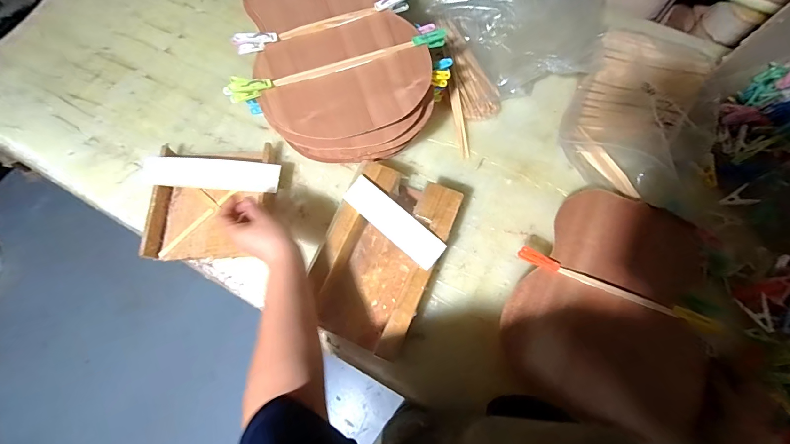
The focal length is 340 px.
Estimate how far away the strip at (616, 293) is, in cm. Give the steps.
Edges: (557, 269), (677, 316)
Actual size ≈ 17.7 cm
Size in the image = √((677 − 557)² + (316 − 269)²) = 129 px
Distance = focal length × actual size / size in the image = 340 × 17.7 / 129 = 46.7 cm
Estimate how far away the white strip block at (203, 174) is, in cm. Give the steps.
Edges: (142, 168), (279, 178)
Actual size ≈ 24.6 cm
Size in the image = √((279 − 142)² + (178 − 168)²) = 137 px
Distance = focal length × actual size / size in the image = 340 × 24.6 / 137 = 61.1 cm
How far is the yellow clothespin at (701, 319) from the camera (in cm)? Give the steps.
Edges: (672, 310), (723, 331)
Actual size ≈ 7.2 cm
Size in the image = √((723 − 672)² + (331 − 310)²) = 55 px
Distance = focal length × actual size / size in the image = 340 × 7.2 / 55 = 44.5 cm
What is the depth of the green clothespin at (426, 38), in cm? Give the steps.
Edges: (413, 44), (446, 33)
Actual size ≈ 5.2 cm
Size in the image = √((446 − 413)² + (44 − 33)²) = 35 px
Distance = focal length × actual size / size in the image = 340 × 5.2 / 35 = 50.5 cm
